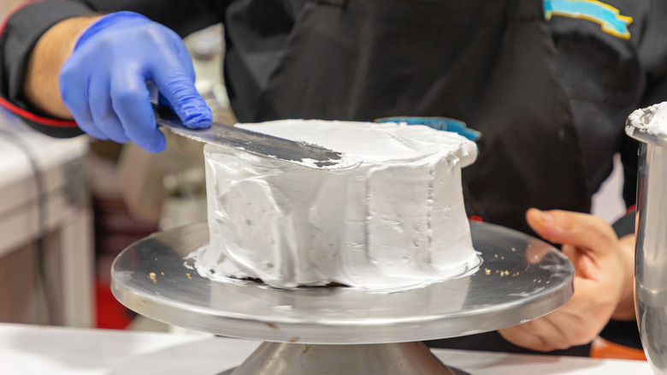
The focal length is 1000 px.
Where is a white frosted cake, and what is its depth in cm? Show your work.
Pixel: (340, 210)
Edge pixels: (209, 217), (461, 202)
Apparent size = √((461 − 209)² + (217 − 202)²) = 252 px
Real size ≈ 16.3 cm
Distance = focal length × real size / apparent size = 1000 × 16.3 / 252 = 64.7 cm
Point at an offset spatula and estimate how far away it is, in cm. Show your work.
Pixel: (257, 143)
Edge pixels: (155, 117), (357, 165)
Apparent size = √((357 − 155)² + (165 − 117)²) = 208 px
Real size ≈ 13.2 cm
Distance = focal length × real size / apparent size = 1000 × 13.2 / 208 = 63.5 cm
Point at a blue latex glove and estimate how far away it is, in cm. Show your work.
Pixel: (126, 80)
Edge pixels: (69, 56), (211, 115)
Apparent size = √((211 − 69)² + (115 − 56)²) = 154 px
Real size ≈ 11.3 cm
Distance = focal length × real size / apparent size = 1000 × 11.3 / 154 = 73.4 cm
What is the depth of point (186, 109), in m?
0.695
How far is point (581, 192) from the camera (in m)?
0.870
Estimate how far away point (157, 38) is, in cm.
75.5
